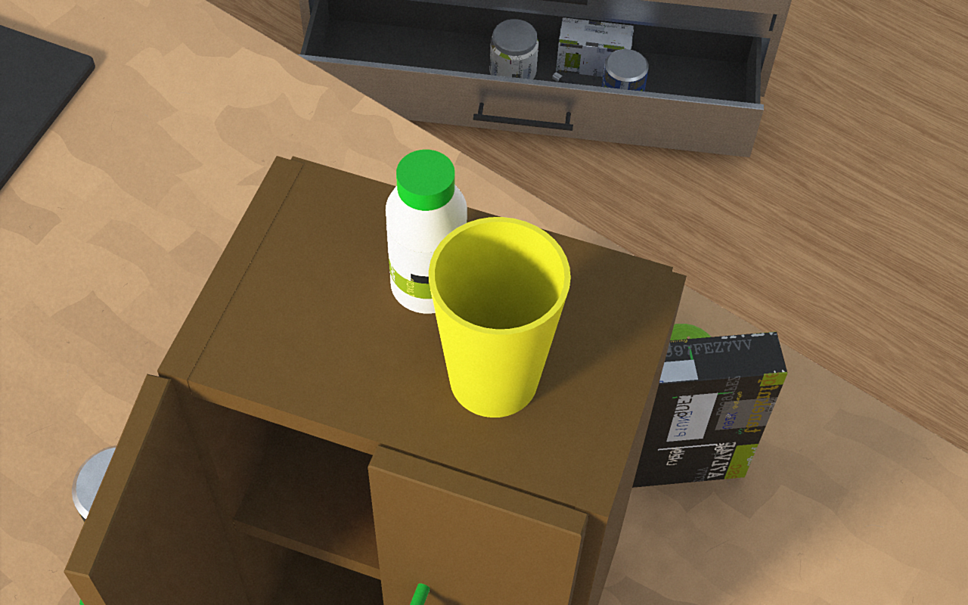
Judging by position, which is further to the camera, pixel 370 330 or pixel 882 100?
pixel 882 100

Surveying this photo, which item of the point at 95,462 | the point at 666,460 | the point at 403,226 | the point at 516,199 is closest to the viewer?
the point at 403,226

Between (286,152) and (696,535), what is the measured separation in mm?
538

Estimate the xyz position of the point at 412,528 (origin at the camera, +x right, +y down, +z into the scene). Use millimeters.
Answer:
(-40, 127, 768)

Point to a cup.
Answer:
(497,295)

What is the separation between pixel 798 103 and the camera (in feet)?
8.016

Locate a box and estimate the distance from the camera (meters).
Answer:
(711, 408), 1.034 meters

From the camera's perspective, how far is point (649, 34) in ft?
7.996

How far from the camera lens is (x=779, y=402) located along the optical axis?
1187 millimetres

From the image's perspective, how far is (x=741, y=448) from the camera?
109.9 cm

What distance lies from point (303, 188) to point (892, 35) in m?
1.974

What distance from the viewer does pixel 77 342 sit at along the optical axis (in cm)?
120.6

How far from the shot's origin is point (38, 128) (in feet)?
4.337

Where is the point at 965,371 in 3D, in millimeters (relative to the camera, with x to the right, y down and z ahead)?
(756, 109, 2148)

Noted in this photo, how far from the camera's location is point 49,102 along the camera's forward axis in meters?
1.340

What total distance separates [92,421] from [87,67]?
1.303 feet

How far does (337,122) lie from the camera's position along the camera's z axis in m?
1.349

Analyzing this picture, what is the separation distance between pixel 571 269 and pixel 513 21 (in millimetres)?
1659
